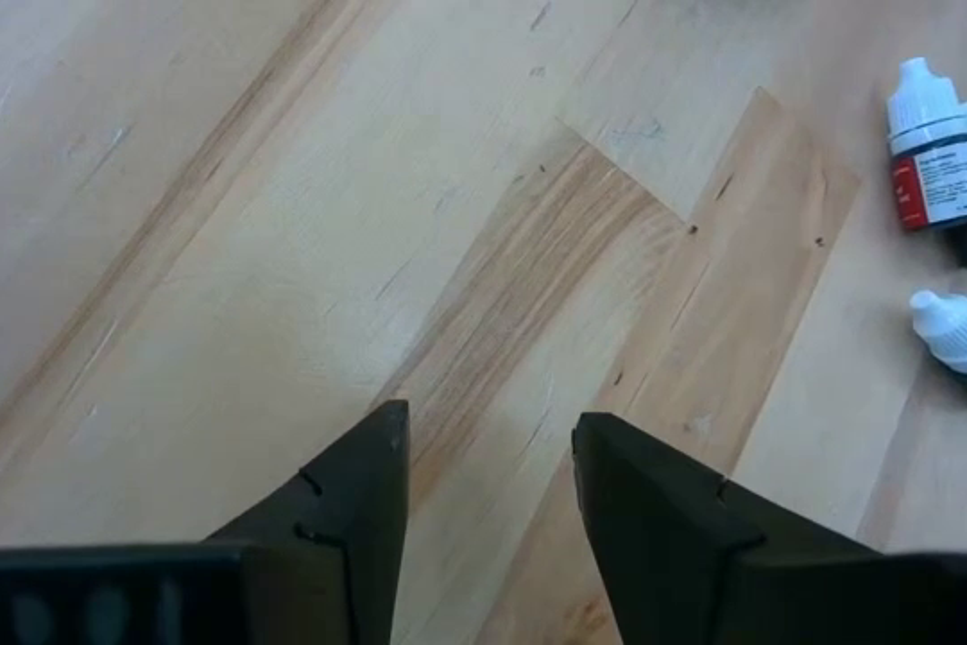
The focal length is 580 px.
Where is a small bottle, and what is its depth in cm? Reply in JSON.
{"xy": [935, 163], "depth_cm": 15.5}
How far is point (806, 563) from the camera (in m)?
0.05
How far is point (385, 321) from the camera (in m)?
0.12
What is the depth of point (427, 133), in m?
0.13
